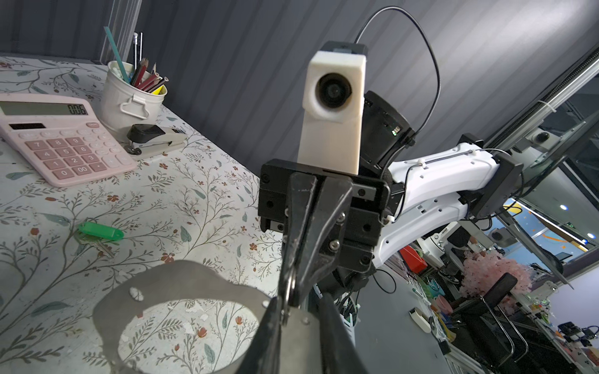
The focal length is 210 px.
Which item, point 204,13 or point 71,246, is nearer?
point 71,246

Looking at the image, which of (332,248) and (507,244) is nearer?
(332,248)

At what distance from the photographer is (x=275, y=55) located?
57.3 cm

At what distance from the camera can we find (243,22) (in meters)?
0.55

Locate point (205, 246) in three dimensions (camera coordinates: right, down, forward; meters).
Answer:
(-0.169, 0.100, 0.376)

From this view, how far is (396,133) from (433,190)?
6.12 inches

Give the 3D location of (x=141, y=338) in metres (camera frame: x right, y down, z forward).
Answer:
(-0.183, 0.164, 0.242)

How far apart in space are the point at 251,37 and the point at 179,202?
0.44 metres

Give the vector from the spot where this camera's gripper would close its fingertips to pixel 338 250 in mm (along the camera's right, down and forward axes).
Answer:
(30, -7, 62)

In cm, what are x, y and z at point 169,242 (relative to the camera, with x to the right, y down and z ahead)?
(-21.1, 8.5, 34.1)

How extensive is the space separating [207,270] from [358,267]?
0.28m

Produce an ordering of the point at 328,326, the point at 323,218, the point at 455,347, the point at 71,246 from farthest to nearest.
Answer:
the point at 455,347, the point at 71,246, the point at 323,218, the point at 328,326

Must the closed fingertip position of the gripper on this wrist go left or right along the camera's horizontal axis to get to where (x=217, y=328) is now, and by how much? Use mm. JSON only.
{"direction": "left", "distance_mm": 116}

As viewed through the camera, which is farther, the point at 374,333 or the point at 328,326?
the point at 374,333

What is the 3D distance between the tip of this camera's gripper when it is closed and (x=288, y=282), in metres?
0.01

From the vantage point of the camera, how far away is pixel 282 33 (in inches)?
21.73

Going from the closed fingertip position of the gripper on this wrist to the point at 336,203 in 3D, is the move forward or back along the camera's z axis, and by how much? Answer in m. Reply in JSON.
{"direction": "forward", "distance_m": 0.038}

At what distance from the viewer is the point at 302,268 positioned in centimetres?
10.1

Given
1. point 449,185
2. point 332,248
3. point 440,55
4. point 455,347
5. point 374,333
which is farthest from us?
point 455,347

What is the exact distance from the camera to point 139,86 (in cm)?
38.9

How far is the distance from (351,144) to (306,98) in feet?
0.16

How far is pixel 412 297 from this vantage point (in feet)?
2.47

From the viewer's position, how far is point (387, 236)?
39.6cm

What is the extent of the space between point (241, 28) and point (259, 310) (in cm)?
62.9

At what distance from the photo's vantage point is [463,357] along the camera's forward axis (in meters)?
0.64

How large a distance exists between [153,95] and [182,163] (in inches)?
5.70

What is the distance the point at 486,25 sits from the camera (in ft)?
1.67
